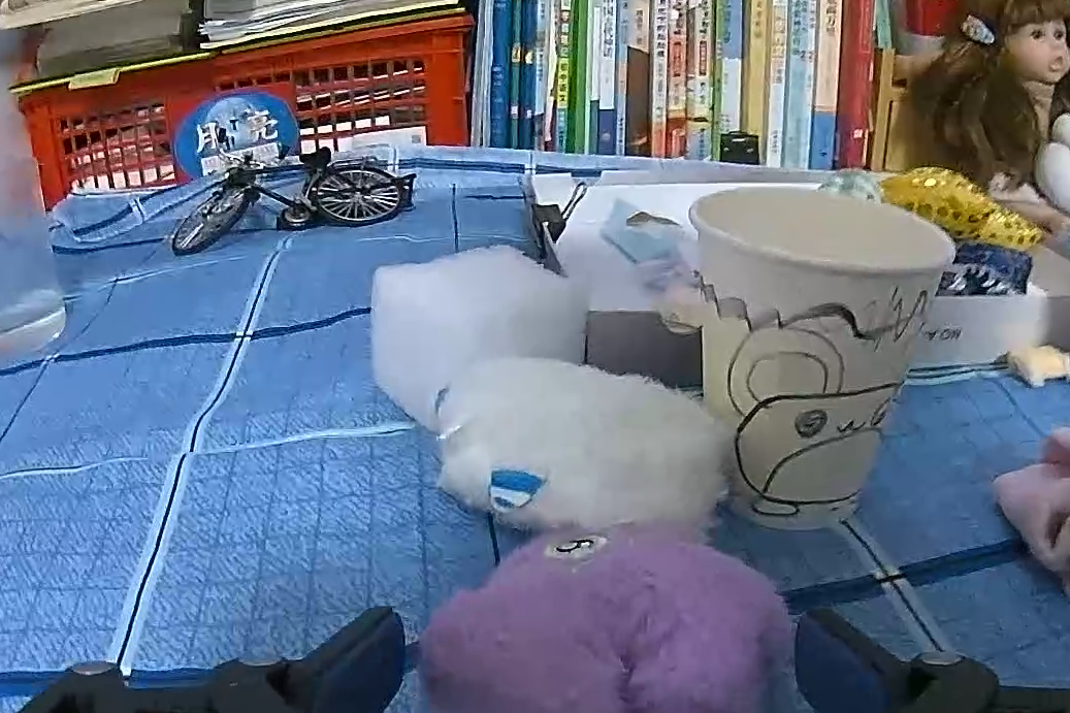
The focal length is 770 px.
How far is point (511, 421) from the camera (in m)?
0.212
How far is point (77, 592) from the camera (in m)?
0.190
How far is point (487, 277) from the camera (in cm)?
26.8
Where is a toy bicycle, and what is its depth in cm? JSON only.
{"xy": [354, 189], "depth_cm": 51.4}
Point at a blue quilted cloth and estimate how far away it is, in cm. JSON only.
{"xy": [199, 483], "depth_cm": 23.9}
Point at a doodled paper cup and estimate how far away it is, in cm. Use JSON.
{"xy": [818, 287], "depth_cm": 18.6}
